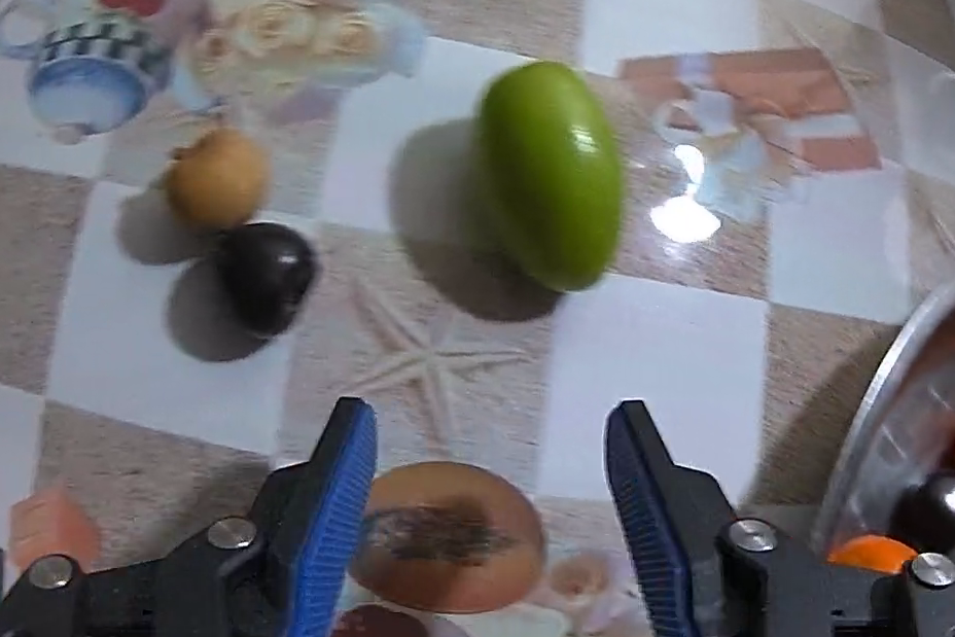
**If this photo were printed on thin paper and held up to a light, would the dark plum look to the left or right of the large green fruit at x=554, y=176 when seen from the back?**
right

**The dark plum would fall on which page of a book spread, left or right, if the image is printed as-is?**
left

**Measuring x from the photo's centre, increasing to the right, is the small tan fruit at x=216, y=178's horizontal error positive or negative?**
negative

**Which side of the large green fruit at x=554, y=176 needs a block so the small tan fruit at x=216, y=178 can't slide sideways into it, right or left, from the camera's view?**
left

